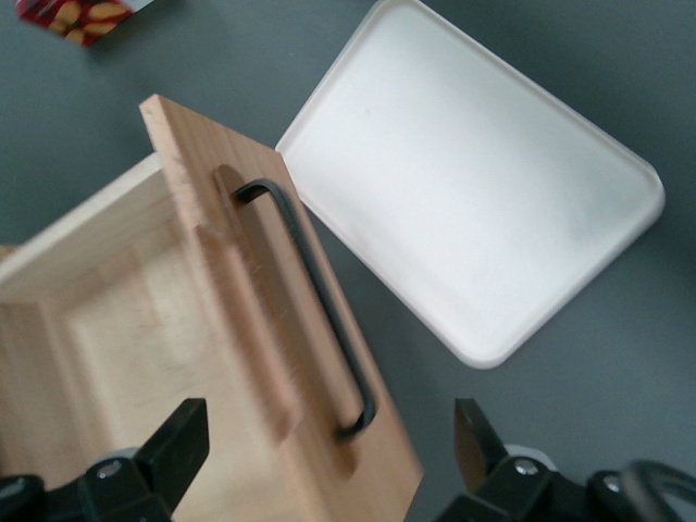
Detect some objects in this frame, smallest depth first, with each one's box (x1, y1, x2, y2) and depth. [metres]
wooden drawer: [0, 96, 421, 522]; 0.356 m
white plastic tray: [277, 0, 663, 368]; 0.466 m

